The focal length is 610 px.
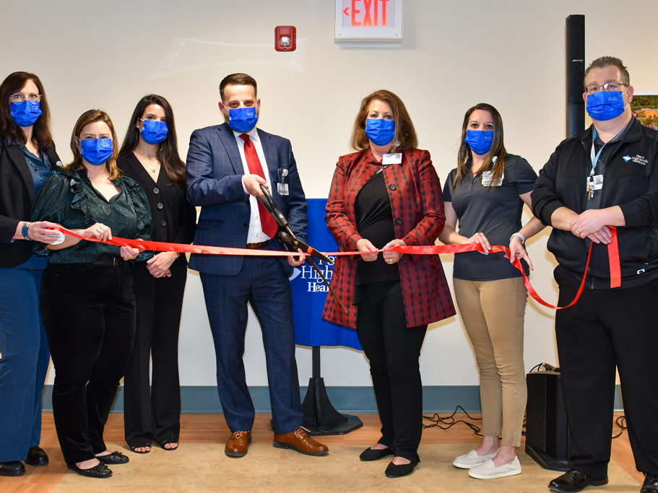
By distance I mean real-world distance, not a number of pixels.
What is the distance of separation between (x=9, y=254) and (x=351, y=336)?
189cm

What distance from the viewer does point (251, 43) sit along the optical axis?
412 centimetres

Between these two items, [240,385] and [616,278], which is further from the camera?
[240,385]

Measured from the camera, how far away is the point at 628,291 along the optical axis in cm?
259

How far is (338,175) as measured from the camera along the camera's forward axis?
3.15m

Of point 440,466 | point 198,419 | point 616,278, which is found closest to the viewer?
point 616,278

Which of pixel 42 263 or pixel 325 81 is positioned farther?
pixel 325 81

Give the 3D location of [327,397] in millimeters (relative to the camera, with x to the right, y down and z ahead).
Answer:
(-9, 930, 3772)

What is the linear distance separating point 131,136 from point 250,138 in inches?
25.6

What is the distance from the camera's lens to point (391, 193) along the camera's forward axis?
2.93m

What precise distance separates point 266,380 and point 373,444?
46.6 inches

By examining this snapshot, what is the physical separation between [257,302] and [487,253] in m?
1.22

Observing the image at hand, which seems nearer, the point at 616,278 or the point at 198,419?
the point at 616,278

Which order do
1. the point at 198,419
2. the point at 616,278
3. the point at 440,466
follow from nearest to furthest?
1. the point at 616,278
2. the point at 440,466
3. the point at 198,419

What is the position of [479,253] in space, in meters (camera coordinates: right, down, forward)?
(0.73, 0.03, 2.95)

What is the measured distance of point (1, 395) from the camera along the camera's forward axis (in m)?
2.89

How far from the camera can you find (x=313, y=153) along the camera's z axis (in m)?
4.18

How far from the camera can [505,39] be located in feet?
13.5

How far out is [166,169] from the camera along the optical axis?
10.9 feet

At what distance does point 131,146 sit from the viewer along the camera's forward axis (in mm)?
3336

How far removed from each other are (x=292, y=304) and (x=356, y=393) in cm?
94

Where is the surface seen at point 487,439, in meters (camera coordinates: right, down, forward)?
(0.80, 0.98, 3.12)

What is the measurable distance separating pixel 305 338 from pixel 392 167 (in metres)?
1.25
